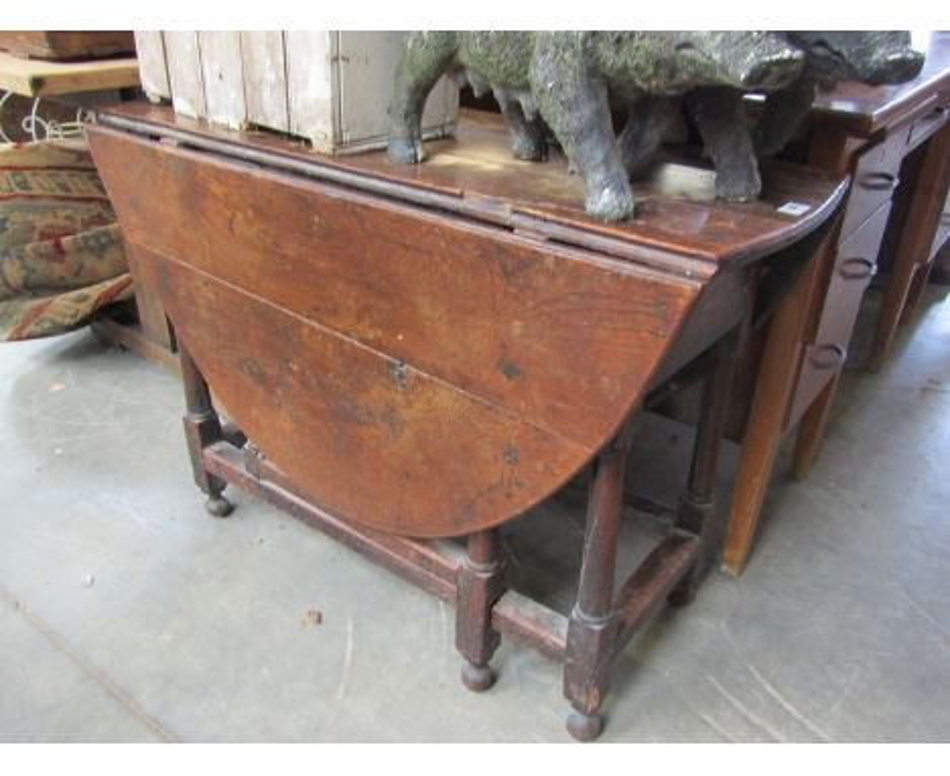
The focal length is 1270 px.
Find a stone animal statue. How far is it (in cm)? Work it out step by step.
Position in the image: (579, 86)
Edges: (392, 102), (798, 70)
Apparent size = √((798 - 392)² + (102 - 70)²) = 407 px
True size ≈ 57.7 cm
Distance from the camera = focal length · true size / apparent size = 1270 · 57.7 / 407 = 180.0 cm
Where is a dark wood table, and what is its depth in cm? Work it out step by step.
Position in the image: (449, 348)
Edges: (120, 220), (717, 445)
Apparent size = √((717 - 120)² + (445 - 220)²) = 638 px
True size ≈ 101.6 cm
Distance from the camera = focal length · true size / apparent size = 1270 · 101.6 / 638 = 202.2 cm
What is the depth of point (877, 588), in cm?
252.9
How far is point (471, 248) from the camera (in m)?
1.812
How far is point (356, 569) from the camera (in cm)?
254.8
